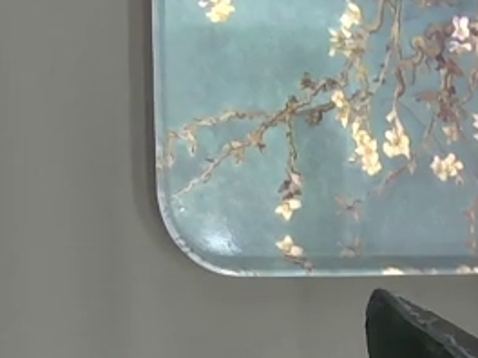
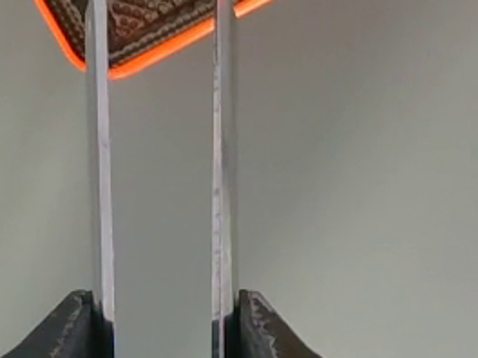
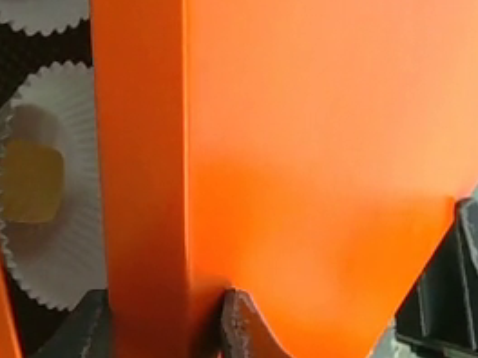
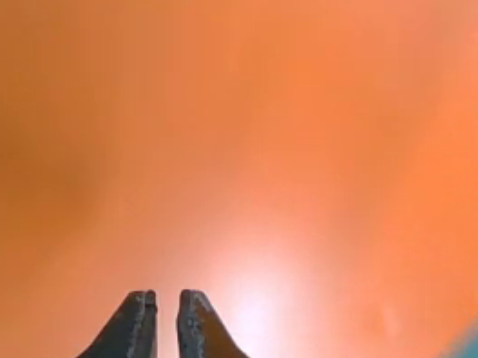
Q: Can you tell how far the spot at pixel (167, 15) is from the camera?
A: roughly 17.0 cm
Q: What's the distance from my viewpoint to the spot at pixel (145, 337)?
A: roughly 11.8 cm
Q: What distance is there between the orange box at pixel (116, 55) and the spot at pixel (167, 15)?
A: roughly 1.6 cm
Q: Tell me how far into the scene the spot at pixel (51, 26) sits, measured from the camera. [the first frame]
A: roughly 37.1 cm
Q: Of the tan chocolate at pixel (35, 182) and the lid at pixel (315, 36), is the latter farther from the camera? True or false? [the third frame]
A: false
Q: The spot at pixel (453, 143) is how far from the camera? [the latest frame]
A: roughly 20.2 cm
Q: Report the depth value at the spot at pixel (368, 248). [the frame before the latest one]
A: roughly 22.7 cm
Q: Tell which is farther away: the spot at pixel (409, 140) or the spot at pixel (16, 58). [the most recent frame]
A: the spot at pixel (409, 140)
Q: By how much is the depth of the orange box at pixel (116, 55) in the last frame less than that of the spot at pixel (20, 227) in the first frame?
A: 18.1 cm
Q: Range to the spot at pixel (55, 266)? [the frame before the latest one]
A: roughly 22.8 cm
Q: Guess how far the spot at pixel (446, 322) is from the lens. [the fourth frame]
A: roughly 21.2 cm
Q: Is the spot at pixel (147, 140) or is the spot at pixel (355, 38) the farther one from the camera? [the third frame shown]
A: the spot at pixel (355, 38)
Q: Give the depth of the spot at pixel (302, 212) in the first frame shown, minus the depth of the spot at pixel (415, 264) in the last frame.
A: 21.0 cm
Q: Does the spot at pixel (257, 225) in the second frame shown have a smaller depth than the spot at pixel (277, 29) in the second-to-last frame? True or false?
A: false
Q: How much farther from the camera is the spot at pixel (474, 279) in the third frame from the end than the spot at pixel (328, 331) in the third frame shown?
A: 8.3 cm
